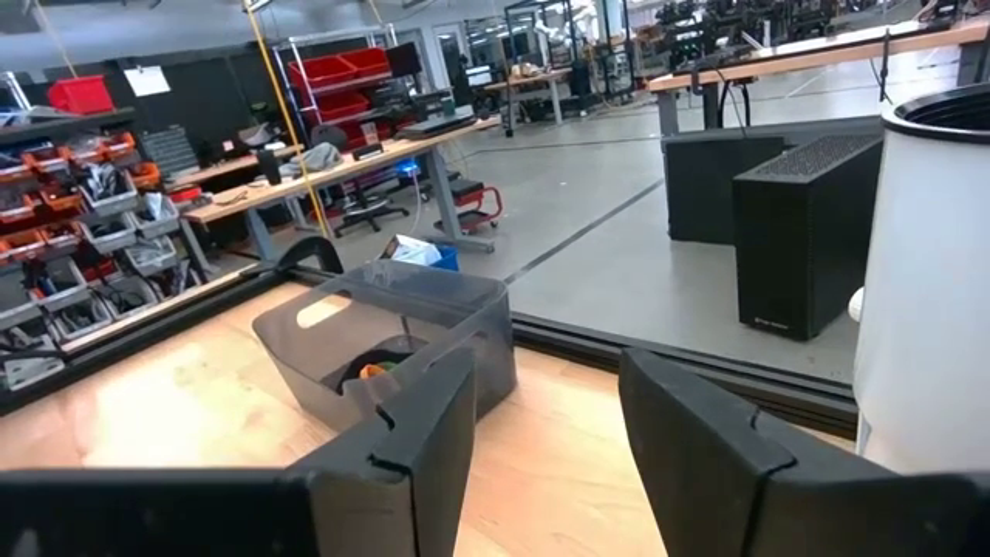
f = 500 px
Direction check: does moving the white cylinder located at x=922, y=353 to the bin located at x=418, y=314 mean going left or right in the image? left
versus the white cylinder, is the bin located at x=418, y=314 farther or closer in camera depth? farther
